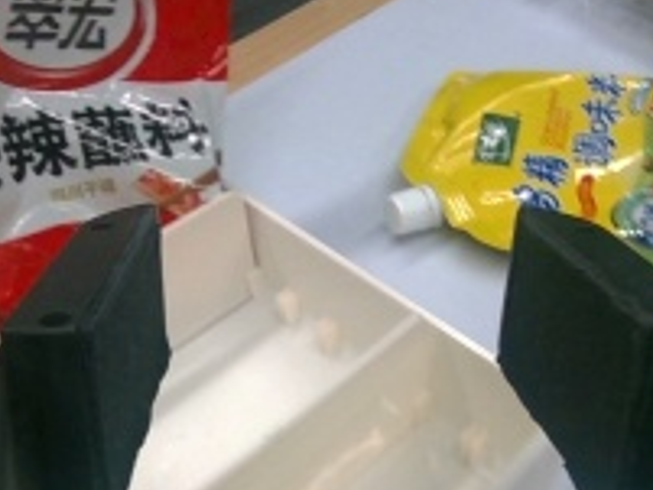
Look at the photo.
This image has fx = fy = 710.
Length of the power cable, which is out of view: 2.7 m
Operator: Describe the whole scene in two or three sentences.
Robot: A white plastic box with a divider sits on a pale surface, between the two dark fingers of a gripper. A red and white packet with large dark Chinese characters is at the upper left, and a yellow pouch with a white cap and blue Chinese characters lies at the upper right. A strip of wood-coloured edge is visible near the top.
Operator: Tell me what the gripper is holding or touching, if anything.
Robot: The gripper's fingers are open and don't appear to be holding anything.
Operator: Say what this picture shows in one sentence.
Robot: A gripper's two dark fingers are over a white divided box, with a red and white packet and a yellow pouch with a white cap nearby on a pale surface.
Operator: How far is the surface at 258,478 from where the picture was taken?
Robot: Maybe 8.6 inches.
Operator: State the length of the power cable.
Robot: 2.7 m
